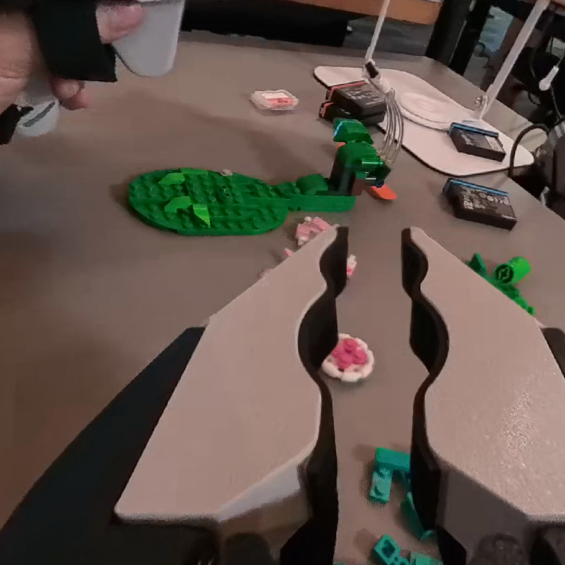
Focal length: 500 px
Is the pink-and-white flower disc @ x=347, y=362 at less than 600 millimetres from the camera? yes
How far off is the leafy stem @ x=219, y=200 from whoever took this picture, in mm? about 316 millimetres
I want to know how far point x=543, y=135 is from the camera. [mm] about 577 millimetres
